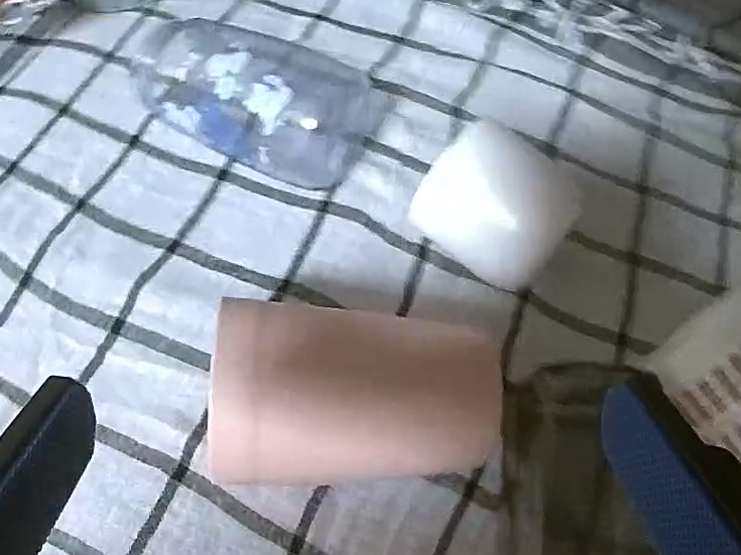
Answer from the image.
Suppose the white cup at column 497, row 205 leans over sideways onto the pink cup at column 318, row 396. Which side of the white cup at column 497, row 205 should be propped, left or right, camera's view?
Left
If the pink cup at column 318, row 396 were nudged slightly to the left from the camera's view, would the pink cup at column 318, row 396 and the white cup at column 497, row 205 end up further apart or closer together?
Further apart
